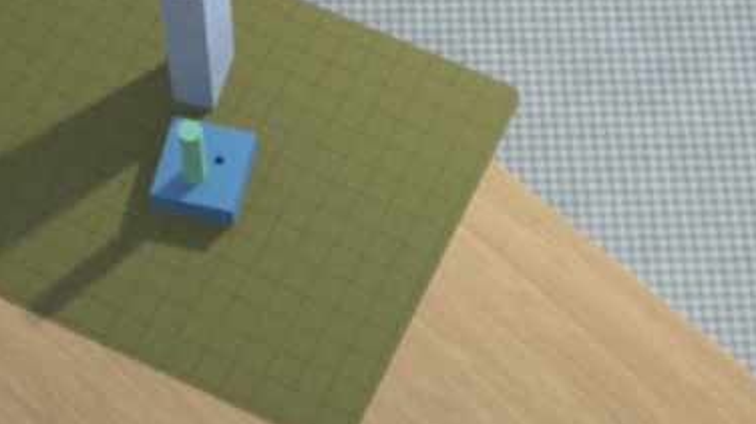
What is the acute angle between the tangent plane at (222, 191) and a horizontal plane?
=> approximately 0°
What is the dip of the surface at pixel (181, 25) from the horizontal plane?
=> approximately 90°
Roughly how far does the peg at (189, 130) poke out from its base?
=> approximately 7 centimetres
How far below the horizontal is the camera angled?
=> approximately 63°
